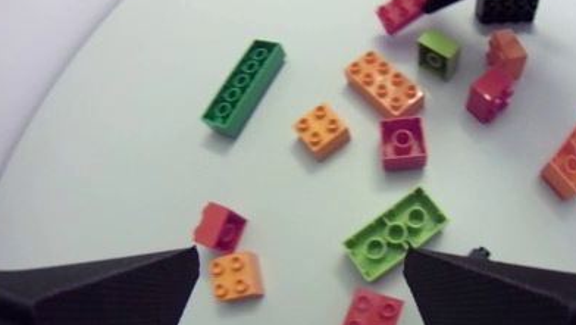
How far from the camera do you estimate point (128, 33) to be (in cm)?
45.3

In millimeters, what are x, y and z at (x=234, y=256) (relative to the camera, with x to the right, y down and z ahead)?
(-37, 65, 223)

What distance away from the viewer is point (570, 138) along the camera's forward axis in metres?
0.18

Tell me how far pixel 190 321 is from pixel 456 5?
378 millimetres

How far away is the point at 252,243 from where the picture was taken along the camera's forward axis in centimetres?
24.6

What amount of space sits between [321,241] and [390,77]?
0.445ft

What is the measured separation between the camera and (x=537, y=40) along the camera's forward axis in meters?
0.23

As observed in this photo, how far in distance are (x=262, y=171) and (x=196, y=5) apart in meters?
0.29

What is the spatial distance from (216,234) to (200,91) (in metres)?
0.17

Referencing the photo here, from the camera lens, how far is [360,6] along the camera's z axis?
31.4 centimetres

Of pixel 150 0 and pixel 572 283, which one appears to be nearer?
pixel 572 283

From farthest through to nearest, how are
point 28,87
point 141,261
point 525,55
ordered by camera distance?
1. point 28,87
2. point 525,55
3. point 141,261

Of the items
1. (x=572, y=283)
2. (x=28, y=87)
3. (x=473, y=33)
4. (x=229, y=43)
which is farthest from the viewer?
(x=28, y=87)

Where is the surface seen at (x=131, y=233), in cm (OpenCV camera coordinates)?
(-14.9, 6.6, 28.8)

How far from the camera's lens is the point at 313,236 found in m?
0.23

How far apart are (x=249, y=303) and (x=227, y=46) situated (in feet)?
0.87

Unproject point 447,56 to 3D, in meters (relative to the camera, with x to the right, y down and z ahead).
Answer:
(0.120, -0.081, 0.223)

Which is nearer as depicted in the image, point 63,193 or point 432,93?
point 432,93

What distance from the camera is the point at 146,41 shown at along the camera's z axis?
419mm

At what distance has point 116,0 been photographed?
1.772 ft

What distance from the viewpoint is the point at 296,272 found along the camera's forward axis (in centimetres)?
22.6

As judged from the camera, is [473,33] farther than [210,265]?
Yes

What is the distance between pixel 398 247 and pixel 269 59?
192mm
